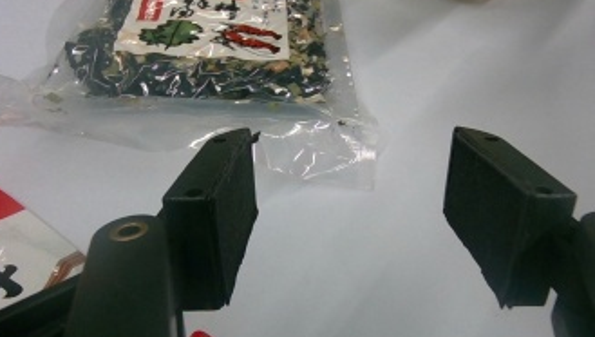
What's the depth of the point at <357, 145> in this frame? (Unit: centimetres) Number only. 20.6
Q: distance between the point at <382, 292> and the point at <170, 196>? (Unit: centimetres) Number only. 11.1
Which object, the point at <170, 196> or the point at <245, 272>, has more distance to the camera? point at <245, 272>
